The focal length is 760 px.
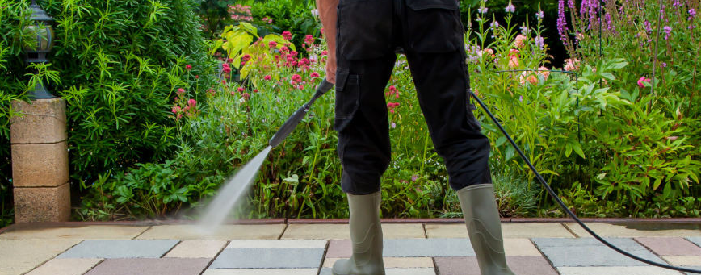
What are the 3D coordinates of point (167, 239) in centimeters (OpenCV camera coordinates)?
(-84, 47, 350)

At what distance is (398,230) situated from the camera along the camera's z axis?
365 cm

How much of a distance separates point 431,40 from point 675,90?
8.19 feet

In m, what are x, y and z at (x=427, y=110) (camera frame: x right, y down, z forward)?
(0.25, -0.09, 2.45)

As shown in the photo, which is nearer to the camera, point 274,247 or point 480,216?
point 480,216

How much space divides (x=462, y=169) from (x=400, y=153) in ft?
5.56

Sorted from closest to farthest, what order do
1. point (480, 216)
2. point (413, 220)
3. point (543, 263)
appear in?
point (480, 216) < point (543, 263) < point (413, 220)

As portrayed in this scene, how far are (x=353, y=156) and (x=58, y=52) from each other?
2142 mm

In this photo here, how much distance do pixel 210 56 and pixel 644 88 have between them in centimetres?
260

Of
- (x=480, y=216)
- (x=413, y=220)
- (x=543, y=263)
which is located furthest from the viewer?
(x=413, y=220)

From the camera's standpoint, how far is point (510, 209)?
3.94m

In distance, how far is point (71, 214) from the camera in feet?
13.5

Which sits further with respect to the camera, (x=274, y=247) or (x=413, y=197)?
(x=413, y=197)

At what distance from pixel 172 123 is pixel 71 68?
597 millimetres

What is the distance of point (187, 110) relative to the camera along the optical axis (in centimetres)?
410

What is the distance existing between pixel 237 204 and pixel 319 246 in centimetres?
81

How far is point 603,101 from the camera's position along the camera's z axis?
3.85 m

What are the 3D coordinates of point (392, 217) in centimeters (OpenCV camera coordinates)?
(22, 42, 402)

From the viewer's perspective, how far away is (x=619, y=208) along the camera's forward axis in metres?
3.92

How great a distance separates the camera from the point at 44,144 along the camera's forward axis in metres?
3.85

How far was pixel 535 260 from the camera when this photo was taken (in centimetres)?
302

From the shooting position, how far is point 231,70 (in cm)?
479
